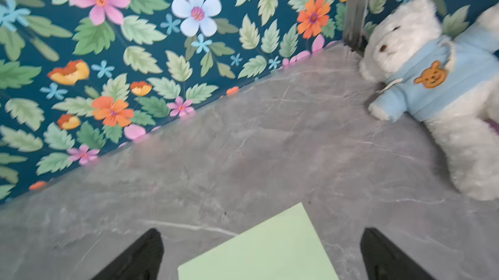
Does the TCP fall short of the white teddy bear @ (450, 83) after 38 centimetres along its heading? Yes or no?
No

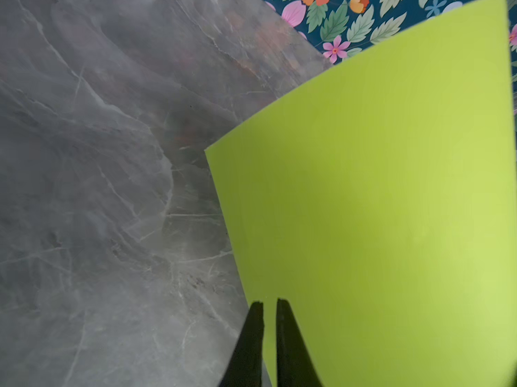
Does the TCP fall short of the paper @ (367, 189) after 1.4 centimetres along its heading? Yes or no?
Yes

